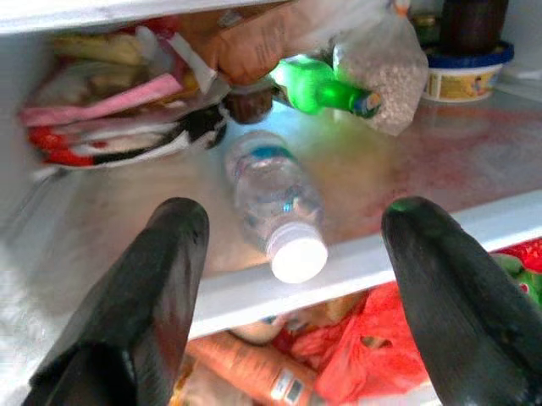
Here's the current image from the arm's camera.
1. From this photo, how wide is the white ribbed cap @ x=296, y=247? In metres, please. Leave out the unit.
0.029
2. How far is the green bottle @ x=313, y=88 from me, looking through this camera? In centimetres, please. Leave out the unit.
41.1
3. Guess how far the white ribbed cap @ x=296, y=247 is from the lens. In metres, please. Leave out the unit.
0.181
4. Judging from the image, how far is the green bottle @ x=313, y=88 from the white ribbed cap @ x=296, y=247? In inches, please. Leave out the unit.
11.1
